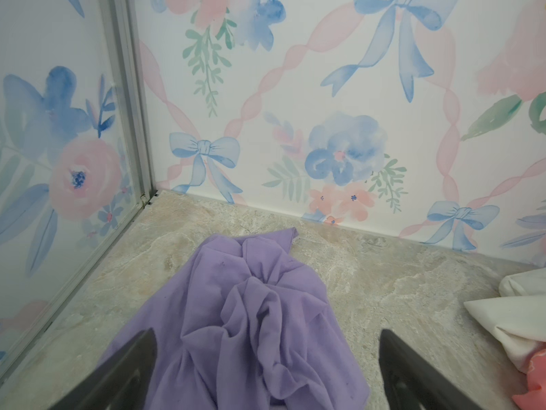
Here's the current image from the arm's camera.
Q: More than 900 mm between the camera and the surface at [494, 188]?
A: no
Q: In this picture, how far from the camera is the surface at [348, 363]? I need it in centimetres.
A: 25.6
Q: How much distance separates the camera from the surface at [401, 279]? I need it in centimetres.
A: 42.6
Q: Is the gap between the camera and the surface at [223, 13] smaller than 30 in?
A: yes
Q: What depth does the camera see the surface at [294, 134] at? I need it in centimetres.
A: 43.8
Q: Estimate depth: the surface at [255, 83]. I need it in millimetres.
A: 395
